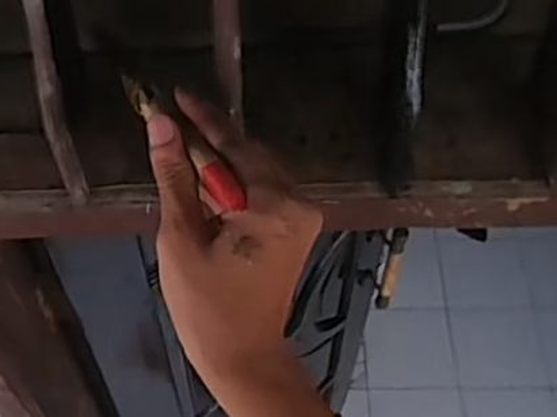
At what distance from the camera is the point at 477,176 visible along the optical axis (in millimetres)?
506

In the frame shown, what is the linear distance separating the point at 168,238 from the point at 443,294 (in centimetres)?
256.1

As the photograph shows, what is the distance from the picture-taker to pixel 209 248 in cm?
36.2

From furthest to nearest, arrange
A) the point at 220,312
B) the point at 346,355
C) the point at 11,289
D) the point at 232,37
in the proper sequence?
the point at 346,355 → the point at 11,289 → the point at 232,37 → the point at 220,312

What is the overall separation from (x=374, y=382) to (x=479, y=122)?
7.676 ft

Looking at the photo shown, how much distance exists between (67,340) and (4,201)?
46.0cm

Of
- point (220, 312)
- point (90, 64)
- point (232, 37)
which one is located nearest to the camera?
point (220, 312)

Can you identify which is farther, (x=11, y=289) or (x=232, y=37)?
(x=11, y=289)

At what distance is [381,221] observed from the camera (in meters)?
0.523

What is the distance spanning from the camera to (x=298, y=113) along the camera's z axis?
0.531m

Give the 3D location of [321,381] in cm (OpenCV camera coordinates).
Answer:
(11.4, 45.3, 204.2)

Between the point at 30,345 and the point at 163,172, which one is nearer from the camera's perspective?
the point at 163,172

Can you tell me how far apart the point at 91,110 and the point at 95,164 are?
3.6 centimetres

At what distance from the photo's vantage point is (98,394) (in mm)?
1088

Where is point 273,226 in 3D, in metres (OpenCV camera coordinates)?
(-0.003, 0.008, 0.359)

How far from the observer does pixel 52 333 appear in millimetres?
861

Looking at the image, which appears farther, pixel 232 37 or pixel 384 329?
pixel 384 329

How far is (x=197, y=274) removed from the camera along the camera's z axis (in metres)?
0.359

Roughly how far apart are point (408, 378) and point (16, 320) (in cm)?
221.8

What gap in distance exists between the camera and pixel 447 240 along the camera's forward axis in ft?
9.300

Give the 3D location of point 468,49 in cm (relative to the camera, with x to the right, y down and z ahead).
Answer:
(13.8, -11.6, 56.8)

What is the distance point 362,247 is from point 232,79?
1.276m

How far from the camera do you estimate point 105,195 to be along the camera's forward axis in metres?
0.500
